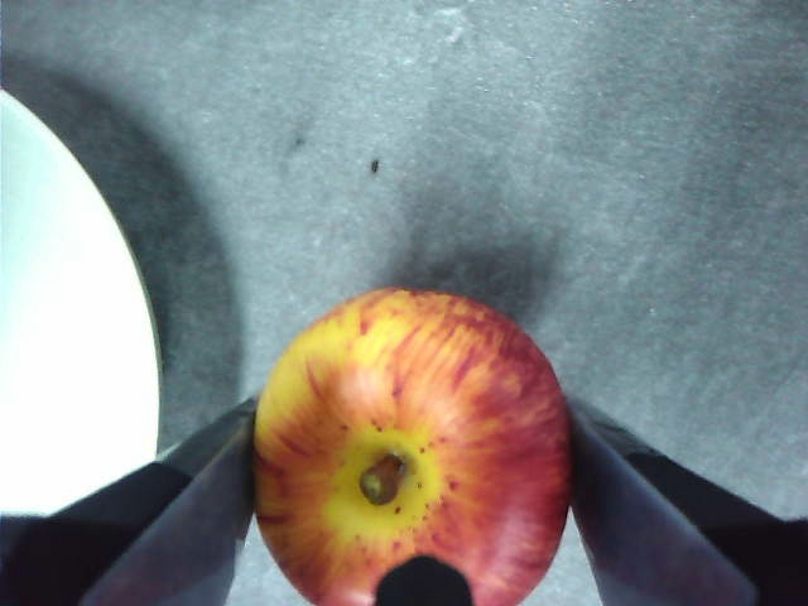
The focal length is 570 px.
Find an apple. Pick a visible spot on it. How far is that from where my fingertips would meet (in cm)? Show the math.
Where the fingertips would meet: at (413, 411), depth: about 13.4 cm
Apple: at (413, 415), depth: about 10.3 cm
Forward = object depth - fingertip depth = 10.3 - 13.4 = -3.1 cm
Right of the fingertips: about 0.0 cm
Down from the fingertips: about -0.5 cm
Total distance = sqrt(forward^2 + right^2 + down^2) = sqrt((-3.1)^2 + 0.0^2 + (-0.5)^2) = 3.1 cm
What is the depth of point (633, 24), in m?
0.16
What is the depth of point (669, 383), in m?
0.16
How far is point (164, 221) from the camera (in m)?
0.18
